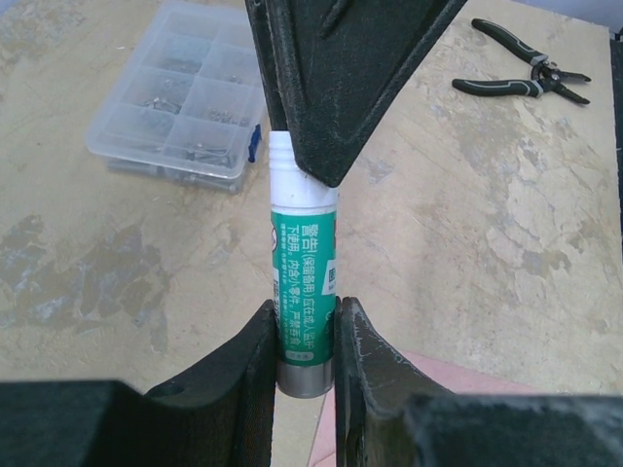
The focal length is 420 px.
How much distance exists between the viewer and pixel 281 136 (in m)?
0.111

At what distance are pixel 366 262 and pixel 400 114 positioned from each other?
18.3 cm

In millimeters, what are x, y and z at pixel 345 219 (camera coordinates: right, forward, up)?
(31, 384, 13)

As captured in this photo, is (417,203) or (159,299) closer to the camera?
(159,299)

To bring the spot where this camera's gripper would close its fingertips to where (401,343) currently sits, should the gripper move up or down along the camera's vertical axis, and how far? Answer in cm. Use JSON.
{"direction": "down", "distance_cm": 6.3}

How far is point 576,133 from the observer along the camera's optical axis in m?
0.452

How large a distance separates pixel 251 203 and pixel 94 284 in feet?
0.472

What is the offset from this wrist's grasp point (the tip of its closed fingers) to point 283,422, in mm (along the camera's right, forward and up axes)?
(-21, 153, -111)

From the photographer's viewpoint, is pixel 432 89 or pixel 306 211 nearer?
pixel 306 211

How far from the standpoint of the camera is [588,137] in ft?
1.479

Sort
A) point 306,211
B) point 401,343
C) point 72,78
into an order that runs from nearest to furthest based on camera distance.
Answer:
point 306,211 → point 401,343 → point 72,78

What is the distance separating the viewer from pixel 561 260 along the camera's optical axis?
375 mm

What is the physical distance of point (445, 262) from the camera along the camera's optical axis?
1.208 feet

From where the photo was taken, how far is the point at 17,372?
0.311 m

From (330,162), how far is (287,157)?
13 millimetres

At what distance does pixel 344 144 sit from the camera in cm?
10.6

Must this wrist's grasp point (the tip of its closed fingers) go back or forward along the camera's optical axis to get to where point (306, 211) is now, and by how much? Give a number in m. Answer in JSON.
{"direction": "back", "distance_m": 0.033}

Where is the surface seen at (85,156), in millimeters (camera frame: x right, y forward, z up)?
(-211, 404, 72)

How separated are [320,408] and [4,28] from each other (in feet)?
1.716

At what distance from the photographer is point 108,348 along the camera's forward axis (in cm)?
32.1

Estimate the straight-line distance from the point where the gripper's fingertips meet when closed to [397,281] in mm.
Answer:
222

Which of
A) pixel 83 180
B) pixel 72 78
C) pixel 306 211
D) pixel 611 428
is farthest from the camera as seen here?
pixel 72 78

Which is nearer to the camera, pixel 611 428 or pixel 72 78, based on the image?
pixel 611 428

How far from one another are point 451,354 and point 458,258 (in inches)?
3.48

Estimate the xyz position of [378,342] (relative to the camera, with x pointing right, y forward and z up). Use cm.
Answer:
(1.6, 10.0, -2.6)

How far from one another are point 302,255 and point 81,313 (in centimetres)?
28.2

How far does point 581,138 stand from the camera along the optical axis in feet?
1.473
